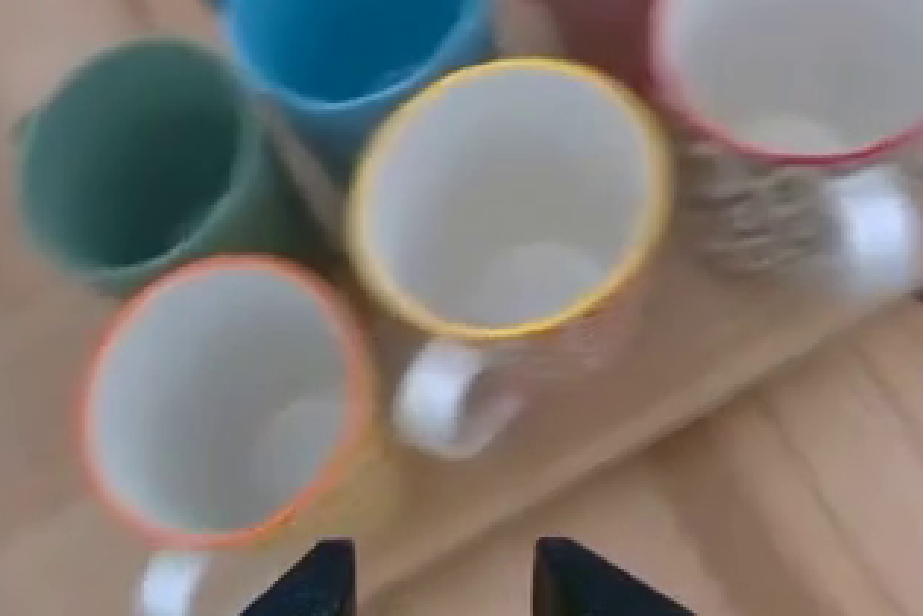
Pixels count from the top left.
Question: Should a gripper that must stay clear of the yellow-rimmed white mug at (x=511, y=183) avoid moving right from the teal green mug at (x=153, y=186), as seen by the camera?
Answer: yes

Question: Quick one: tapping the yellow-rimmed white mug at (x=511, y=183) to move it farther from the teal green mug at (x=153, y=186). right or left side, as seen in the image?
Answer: left

